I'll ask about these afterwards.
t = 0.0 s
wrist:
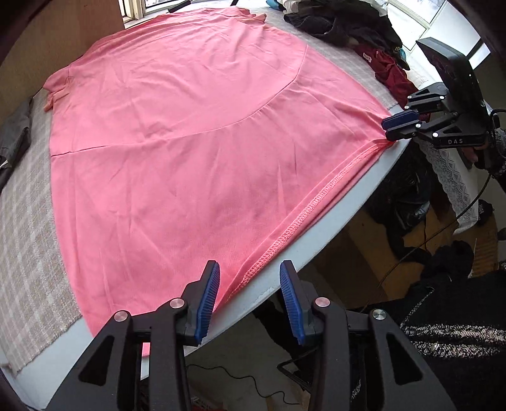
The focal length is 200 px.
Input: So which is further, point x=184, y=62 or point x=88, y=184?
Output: point x=184, y=62
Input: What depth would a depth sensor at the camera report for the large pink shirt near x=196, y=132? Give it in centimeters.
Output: 16.8
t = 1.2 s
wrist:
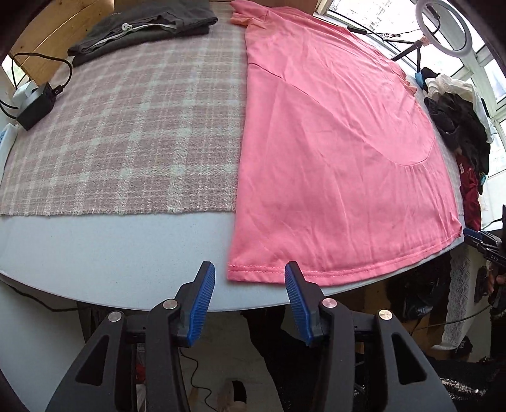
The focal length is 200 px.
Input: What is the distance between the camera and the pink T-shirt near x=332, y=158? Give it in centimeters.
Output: 27.3
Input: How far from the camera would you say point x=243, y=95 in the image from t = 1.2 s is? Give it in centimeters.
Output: 27.8
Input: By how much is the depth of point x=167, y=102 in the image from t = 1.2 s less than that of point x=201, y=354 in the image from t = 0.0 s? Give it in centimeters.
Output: 54.4
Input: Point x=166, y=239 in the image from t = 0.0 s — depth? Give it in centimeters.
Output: 14.1
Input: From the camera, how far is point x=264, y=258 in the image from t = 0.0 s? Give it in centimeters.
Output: 15.0
